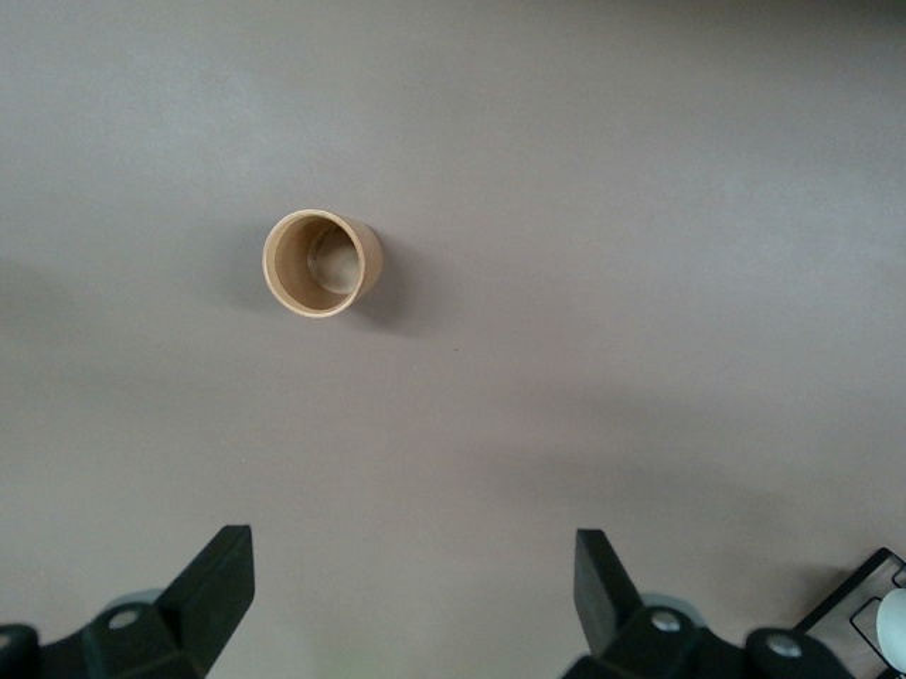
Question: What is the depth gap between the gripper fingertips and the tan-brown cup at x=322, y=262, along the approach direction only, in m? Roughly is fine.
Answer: roughly 0.39 m

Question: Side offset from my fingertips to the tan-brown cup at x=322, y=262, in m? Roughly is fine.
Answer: left by 0.12 m

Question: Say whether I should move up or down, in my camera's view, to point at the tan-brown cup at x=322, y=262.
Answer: up

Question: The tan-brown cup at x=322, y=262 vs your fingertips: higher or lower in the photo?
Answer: higher

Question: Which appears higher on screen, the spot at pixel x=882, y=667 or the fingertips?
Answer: the fingertips

